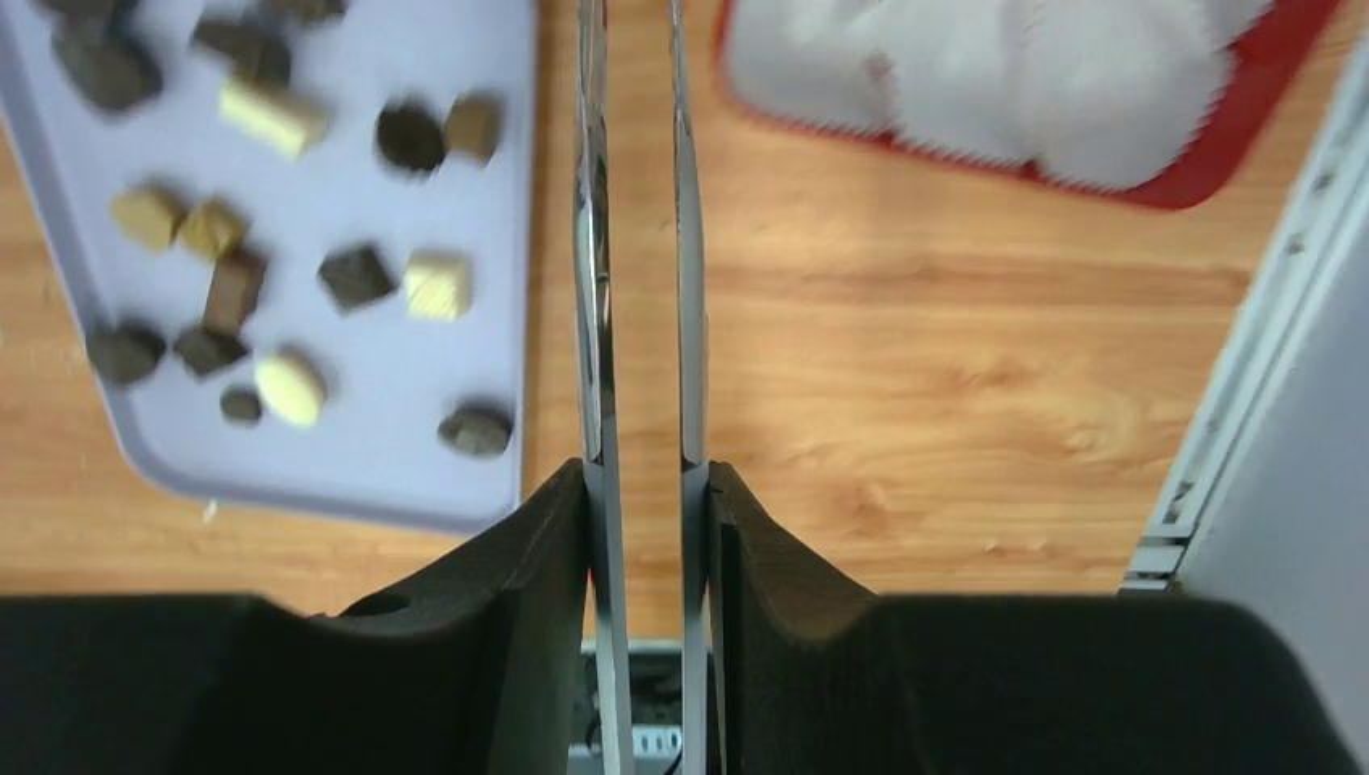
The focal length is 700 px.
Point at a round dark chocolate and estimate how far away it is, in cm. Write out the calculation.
Position in the image: (410, 144)
Edge pixels: (403, 104), (416, 171)
Apparent size = √((416 − 403)² + (171 − 104)²) = 68 px
Real size ≈ 2.7 cm
Depth = focal length × real size ÷ apparent size = 700 × 2.7 ÷ 68 = 27.8 cm
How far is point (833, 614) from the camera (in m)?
0.068
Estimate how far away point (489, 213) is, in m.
0.310
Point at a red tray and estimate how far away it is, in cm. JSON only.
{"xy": [1271, 49], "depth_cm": 23.0}
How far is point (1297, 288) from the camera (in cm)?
33.2
